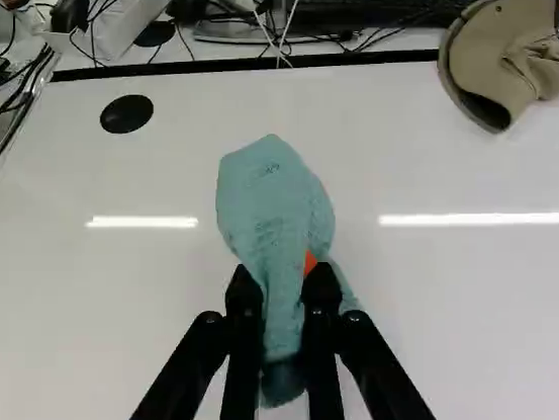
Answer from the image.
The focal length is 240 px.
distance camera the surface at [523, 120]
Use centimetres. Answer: 35.8 cm
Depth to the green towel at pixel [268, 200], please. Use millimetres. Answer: 136 mm
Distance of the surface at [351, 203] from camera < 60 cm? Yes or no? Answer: Yes
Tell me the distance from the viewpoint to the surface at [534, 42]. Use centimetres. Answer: 38.7 cm
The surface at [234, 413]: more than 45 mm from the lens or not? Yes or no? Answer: Yes
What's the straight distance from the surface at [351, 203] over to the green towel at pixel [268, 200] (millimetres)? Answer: 201 mm
